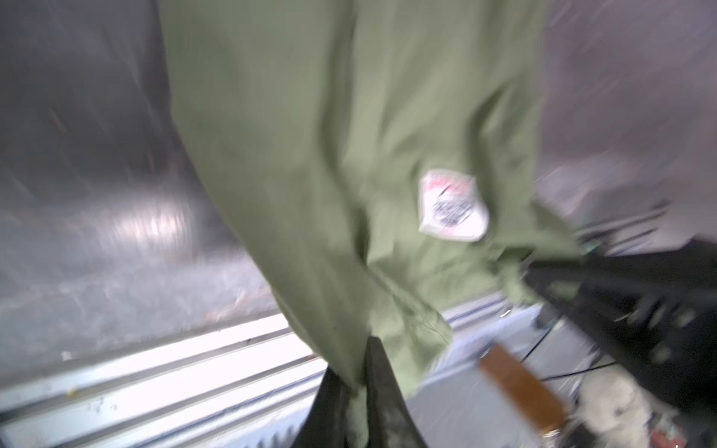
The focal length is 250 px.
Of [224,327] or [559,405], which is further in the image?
[559,405]

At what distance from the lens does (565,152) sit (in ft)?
0.841

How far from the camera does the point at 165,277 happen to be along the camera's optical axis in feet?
0.414

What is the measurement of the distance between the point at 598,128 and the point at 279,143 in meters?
0.339

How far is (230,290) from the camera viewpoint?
143 mm

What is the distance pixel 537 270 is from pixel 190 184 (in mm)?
193

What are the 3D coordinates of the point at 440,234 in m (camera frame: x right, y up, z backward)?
(0.055, -0.011, -0.166)

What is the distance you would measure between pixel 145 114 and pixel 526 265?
0.209 meters

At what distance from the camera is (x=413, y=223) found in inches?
6.29

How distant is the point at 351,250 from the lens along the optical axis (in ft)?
0.480

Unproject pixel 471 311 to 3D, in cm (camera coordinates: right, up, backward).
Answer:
(12.0, -9.3, -26.2)

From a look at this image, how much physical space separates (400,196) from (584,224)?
0.326 meters

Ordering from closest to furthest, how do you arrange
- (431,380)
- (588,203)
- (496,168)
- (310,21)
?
(310,21), (496,168), (431,380), (588,203)

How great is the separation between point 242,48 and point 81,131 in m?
0.069

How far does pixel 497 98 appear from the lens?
0.517 feet

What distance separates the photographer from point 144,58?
0.323 ft

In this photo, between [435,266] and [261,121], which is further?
[435,266]

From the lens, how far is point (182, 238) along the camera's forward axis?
124mm

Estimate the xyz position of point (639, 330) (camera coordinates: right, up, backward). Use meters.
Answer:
(0.142, -0.054, -0.126)

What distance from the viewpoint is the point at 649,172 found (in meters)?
0.372

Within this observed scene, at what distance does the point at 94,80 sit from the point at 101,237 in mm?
60

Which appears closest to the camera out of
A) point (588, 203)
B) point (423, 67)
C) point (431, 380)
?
point (423, 67)

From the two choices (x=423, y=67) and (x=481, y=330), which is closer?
(x=423, y=67)
